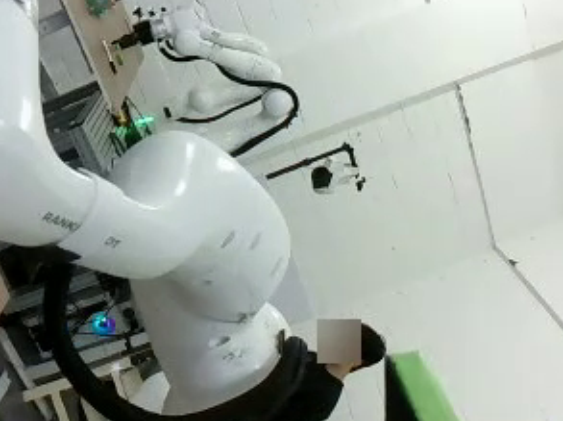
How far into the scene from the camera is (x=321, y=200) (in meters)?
4.52

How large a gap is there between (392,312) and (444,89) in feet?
4.91

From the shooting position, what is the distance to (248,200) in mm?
540

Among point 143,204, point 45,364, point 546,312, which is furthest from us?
point 546,312

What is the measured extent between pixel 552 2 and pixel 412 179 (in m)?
1.47

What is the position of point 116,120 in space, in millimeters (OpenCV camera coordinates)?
(-590, -326, 2449)

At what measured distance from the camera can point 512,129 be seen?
444.6cm

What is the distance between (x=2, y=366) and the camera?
2.64m

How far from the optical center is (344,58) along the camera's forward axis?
416.2cm

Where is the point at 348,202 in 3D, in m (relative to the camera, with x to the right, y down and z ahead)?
(0.442, -0.049, 4.557)

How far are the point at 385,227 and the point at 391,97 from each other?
89.7 cm

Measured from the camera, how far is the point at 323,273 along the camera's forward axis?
475.8 cm

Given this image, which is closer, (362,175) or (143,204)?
(143,204)

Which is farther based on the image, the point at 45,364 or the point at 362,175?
the point at 362,175

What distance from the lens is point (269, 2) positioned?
13.054 feet

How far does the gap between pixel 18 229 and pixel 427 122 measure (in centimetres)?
420.0

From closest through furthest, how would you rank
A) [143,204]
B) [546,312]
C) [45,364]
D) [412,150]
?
[143,204] < [45,364] < [546,312] < [412,150]

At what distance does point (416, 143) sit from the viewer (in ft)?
14.54

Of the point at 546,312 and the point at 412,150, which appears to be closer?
the point at 546,312

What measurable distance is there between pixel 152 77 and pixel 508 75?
2243 mm

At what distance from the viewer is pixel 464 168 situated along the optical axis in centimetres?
452.8

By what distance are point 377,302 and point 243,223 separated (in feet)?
14.36

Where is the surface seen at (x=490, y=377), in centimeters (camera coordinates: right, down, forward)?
(118.6, 92.3, 372.6)
